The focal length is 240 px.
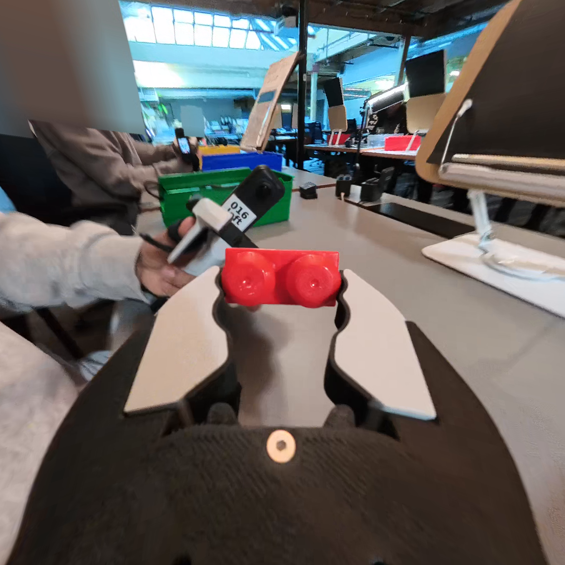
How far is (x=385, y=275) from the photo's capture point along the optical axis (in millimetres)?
366

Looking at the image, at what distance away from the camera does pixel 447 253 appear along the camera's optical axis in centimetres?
41.1

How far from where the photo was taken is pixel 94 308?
1.37 m

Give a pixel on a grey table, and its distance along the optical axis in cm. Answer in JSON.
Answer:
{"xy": [413, 284], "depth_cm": 34.2}

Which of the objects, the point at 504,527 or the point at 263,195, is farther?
the point at 263,195

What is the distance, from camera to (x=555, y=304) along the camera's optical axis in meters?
0.29

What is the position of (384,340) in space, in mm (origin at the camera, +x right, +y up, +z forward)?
(35, -20, 82)

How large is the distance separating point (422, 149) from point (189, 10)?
21.972ft

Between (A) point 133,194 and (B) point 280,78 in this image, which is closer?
(A) point 133,194

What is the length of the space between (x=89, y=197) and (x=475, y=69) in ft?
3.74

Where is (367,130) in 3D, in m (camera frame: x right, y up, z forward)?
(0.975, 1.756, 2.733)

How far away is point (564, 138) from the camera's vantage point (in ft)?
0.81

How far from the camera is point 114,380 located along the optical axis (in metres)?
0.07

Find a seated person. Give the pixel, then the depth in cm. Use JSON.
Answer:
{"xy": [101, 171], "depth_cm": 82.5}

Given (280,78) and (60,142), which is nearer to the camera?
(60,142)

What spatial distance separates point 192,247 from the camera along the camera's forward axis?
0.735ft

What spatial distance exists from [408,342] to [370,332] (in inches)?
0.49

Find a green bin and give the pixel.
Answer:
[277, 212]

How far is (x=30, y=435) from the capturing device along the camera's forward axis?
20.3cm

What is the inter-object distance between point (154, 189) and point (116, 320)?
0.82 metres

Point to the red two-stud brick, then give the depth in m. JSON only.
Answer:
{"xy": [249, 281], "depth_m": 0.114}
